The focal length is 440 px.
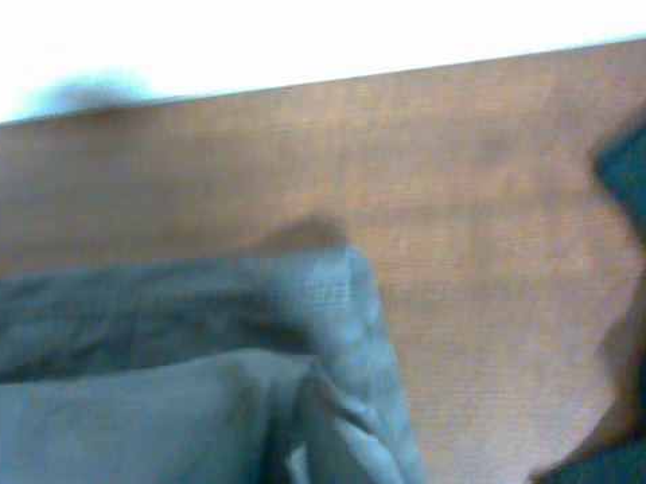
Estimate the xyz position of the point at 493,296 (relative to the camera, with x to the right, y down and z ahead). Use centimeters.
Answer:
(9.4, 3.0, 25.4)

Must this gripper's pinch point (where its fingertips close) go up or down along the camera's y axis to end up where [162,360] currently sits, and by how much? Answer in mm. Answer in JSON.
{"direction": "down", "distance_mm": 37}

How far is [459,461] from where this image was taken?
0.760ft

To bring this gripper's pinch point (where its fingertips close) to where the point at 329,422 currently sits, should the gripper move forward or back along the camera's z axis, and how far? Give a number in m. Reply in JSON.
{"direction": "back", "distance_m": 0.023}

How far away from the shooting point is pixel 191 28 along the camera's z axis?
0.833 ft

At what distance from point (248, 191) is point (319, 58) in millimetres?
99

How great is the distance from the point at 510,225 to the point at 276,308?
143 millimetres

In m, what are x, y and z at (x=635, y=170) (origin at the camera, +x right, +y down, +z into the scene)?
(0.170, -0.039, 0.256)

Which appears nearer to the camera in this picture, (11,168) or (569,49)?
(569,49)

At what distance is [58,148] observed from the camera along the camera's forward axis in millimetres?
316

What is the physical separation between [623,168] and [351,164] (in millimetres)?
150

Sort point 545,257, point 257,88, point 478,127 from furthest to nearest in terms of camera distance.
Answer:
point 257,88
point 478,127
point 545,257

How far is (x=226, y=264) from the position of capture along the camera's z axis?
266mm

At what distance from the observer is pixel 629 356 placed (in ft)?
0.782

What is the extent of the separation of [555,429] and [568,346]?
43 mm

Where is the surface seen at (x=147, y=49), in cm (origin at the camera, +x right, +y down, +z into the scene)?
(-11.2, -12.3, 26.6)

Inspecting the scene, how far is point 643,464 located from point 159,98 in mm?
353

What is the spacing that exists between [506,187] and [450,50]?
0.097 m

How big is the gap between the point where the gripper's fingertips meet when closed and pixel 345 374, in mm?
149

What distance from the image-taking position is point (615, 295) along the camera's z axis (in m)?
0.248

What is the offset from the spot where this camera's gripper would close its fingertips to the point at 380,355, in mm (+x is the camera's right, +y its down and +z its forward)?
(41, 29, 153)

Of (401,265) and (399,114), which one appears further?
(399,114)

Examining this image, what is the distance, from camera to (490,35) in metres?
0.280

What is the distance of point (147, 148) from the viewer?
0.307m

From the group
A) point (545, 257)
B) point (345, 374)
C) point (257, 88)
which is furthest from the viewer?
point (257, 88)

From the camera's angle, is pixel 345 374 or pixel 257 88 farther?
pixel 257 88

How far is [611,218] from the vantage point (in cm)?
25.9
